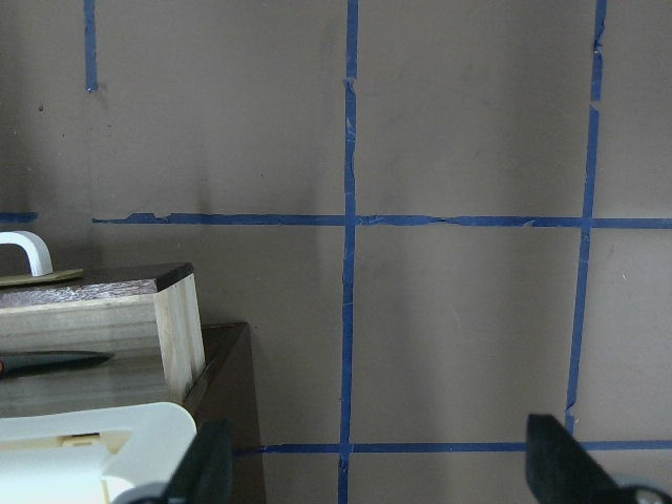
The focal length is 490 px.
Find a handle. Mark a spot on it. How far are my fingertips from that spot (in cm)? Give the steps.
Where the fingertips would meet: pixel (375, 431), depth: about 16.0 cm
Handle: pixel (26, 240), depth: about 35.6 cm
Forward = object depth - fingertip depth = 35.6 - 16.0 = 19.6 cm
Right of the fingertips: about -24.3 cm
Down from the fingertips: about -6.6 cm
Straight-line distance = sqrt(forward^2 + right^2 + down^2) = sqrt(19.6^2 + (-24.3)^2 + (-6.6)^2) = 31.9 cm
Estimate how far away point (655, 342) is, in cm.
50.8
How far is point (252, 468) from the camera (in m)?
0.46
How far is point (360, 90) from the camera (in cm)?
46.4
